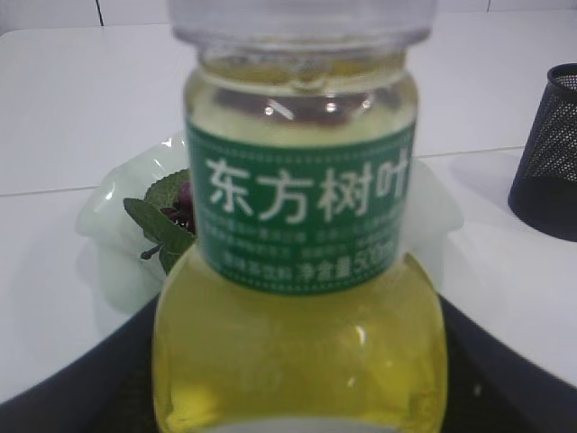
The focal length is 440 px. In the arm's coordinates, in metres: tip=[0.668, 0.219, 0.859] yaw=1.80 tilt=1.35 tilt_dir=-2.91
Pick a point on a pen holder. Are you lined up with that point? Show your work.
Pen holder: at (544, 189)
Spot straight below the gripper: below the image
Gap right in the image ~ 0.177 m
Gap up in the image ~ 0.188 m
Image right, in the arm's axes = (cos(yaw), sin(yaw)) = (cos(1.80), sin(1.80)) = (-0.227, 0.974)
Image up, in the arm's axes = (-sin(yaw), cos(yaw)) = (-0.974, -0.227)
Move = gap right * image right + gap up * image up = 0.177 * (-0.227, 0.974) + 0.188 * (-0.974, -0.227) = (-0.223, 0.130) m
Goal = tip + move = (0.668, 0.219) + (-0.223, 0.130) = (0.445, 0.349) m
Length of the move = sqrt((-0.223)**2 + 0.130**2) = 0.258 m
Lined up (within 0.02 m)? 0.258 >= 0.02, so no
